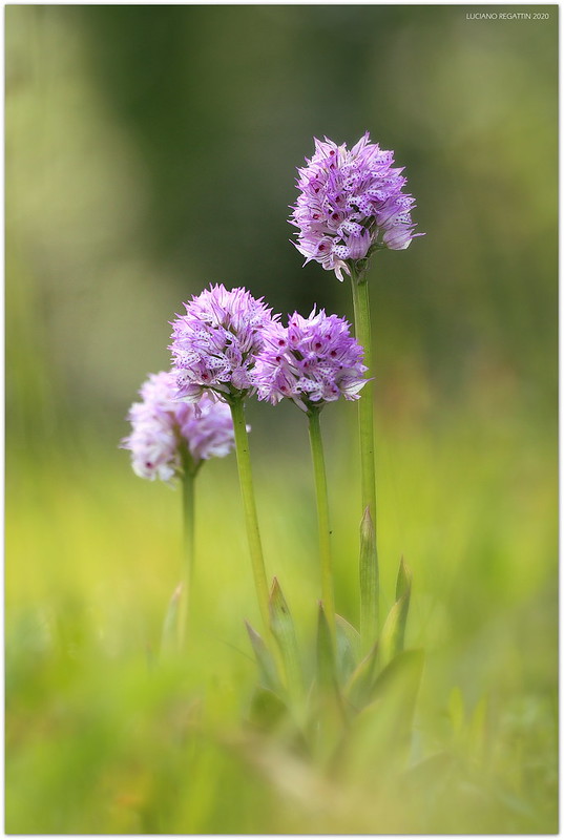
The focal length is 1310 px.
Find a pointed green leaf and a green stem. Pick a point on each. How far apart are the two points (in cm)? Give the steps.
Pointed green leaf: pixel (369, 582), depth ≈ 38.1 cm
Green stem: pixel (367, 457), depth ≈ 38.3 cm
Offset across the image ≈ 3.6 cm
Depth offset = 38.3 − 38.1 = 0.2 cm
Total distance = √(offset across the image² + depth offset²) = √(3.6² + 0.2²) = 3.6 cm
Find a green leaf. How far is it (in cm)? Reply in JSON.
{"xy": [327, 696], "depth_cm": 35.9}
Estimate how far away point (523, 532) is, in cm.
48.2
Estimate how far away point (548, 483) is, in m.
0.512
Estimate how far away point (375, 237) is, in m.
0.381
